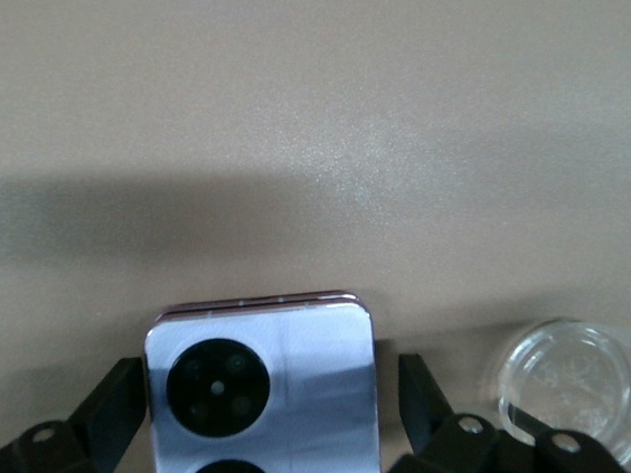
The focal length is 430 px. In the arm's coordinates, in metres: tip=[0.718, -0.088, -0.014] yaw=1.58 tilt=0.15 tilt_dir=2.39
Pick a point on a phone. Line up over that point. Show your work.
Phone: pixel (274, 385)
Spot straight below the gripper: (271, 363)
Gap right in the picture ≈ 0.000 m
Gap up in the picture ≈ 0.003 m
Picture right, in the arm's axes = (cos(yaw), sin(yaw)) = (cos(1.58), sin(1.58)) = (-0.009, 1.000)
Picture up, in the arm's axes = (-sin(yaw), cos(yaw)) = (-1.000, -0.009)
Move = gap right · picture right + gap up · picture up = 0.000 · (-0.009, 1.000) + 0.003 · (-1.000, -0.009) = (-0.003, 0.000) m
New position = tip + move = (0.718, -0.088) + (-0.003, 0.000) = (0.715, -0.088) m
Distance to move = √((-0.003)² + 0.000²) = 0.003 m
Already lined up (within 0.02 m)? 0.003 < 0.02, so yes
